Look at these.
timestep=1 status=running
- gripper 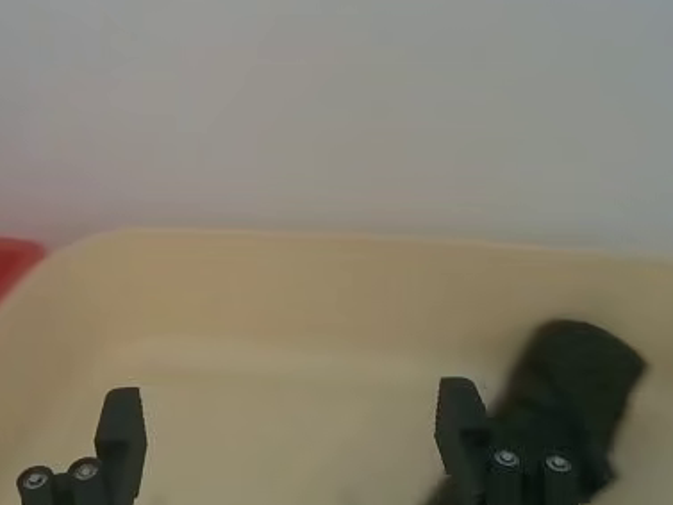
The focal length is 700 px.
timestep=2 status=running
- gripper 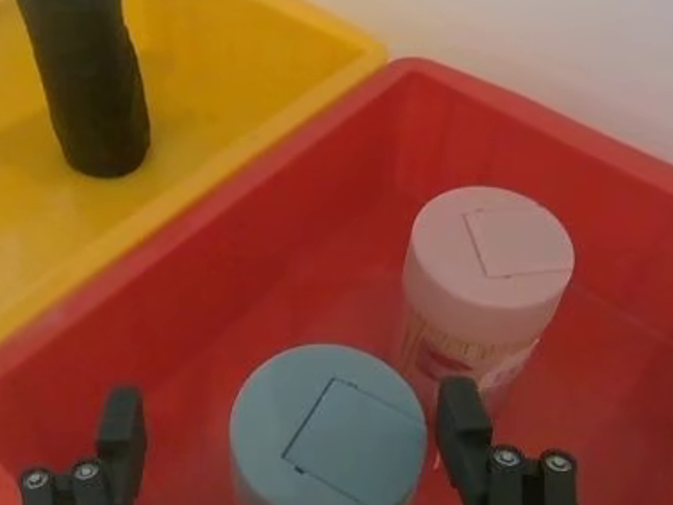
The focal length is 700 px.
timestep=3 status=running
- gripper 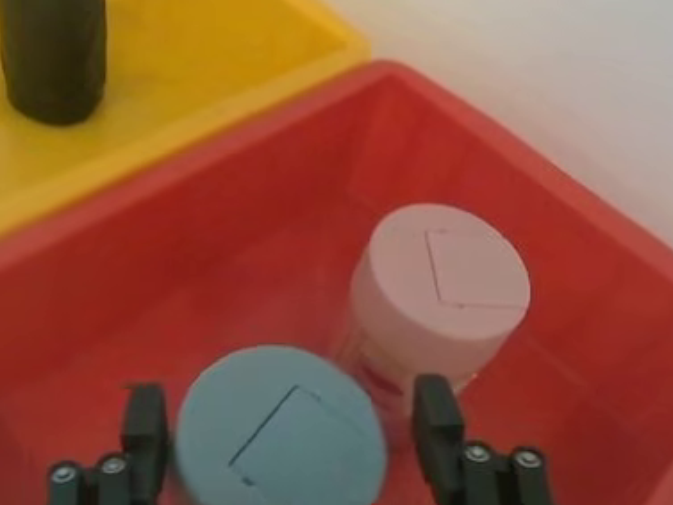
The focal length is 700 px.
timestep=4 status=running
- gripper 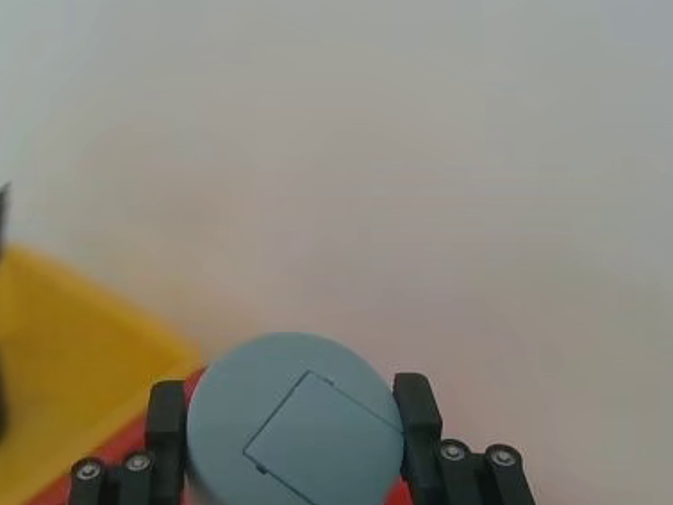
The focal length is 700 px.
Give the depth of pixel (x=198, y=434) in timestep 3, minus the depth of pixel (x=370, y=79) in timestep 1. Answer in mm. -224
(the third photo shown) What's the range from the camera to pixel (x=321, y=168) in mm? 308
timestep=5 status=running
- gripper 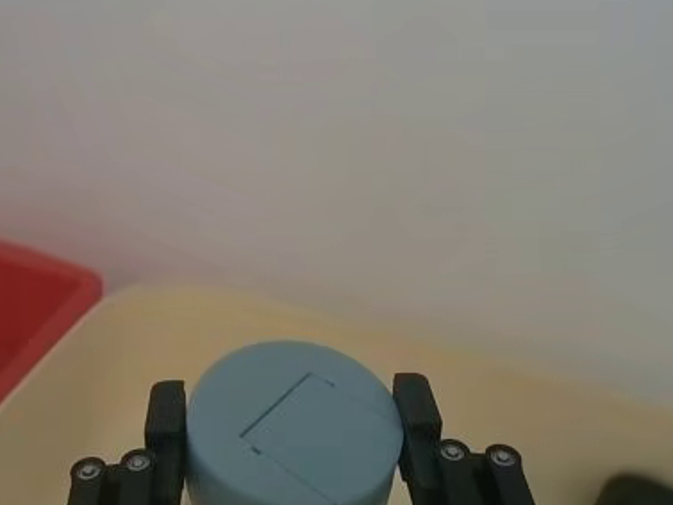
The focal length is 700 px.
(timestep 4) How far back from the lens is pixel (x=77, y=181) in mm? 423
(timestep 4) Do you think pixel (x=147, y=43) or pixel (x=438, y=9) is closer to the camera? pixel (x=438, y=9)
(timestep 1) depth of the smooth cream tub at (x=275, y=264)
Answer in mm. 357
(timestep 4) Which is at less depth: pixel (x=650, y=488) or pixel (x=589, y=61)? pixel (x=589, y=61)
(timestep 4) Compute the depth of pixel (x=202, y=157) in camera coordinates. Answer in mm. 369
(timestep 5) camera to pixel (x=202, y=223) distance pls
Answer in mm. 418
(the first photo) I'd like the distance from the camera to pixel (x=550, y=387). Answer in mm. 330
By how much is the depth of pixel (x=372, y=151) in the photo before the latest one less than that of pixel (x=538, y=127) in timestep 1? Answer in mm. 55
